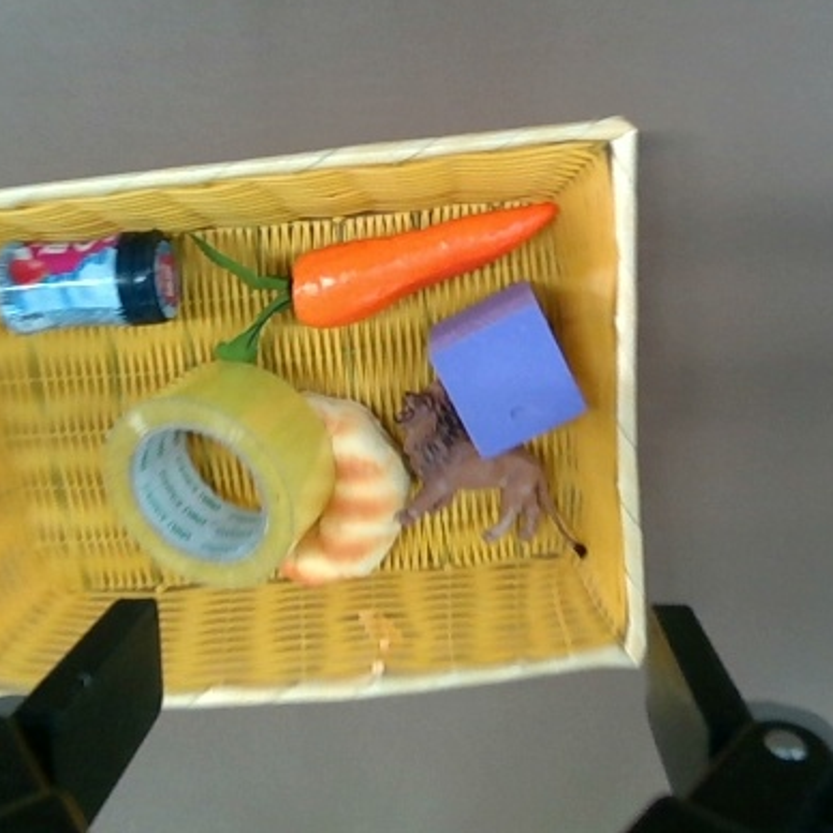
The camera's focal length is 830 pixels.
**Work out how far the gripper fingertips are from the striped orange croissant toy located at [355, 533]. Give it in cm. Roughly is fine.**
31cm

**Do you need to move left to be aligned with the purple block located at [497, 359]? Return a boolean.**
False

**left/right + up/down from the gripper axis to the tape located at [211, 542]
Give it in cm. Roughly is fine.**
13cm left and 9cm down

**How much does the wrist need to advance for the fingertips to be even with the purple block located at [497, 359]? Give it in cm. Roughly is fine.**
25cm

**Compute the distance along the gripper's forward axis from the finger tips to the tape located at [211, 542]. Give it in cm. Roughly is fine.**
28cm

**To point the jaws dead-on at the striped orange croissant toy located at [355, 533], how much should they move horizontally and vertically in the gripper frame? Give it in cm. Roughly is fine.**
5cm left and 9cm down

